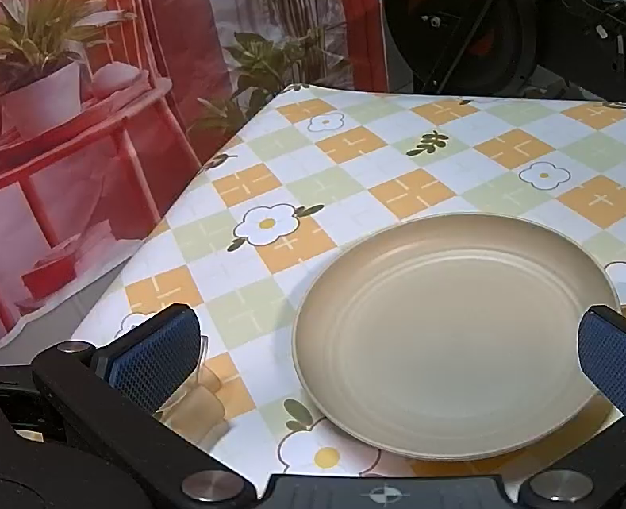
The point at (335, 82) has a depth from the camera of 1.189 m.
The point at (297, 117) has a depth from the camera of 0.646 m.
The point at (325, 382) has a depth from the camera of 0.341 m.
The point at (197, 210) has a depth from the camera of 0.537 m.
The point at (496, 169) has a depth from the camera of 0.493 m.
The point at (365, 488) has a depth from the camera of 0.064 m.
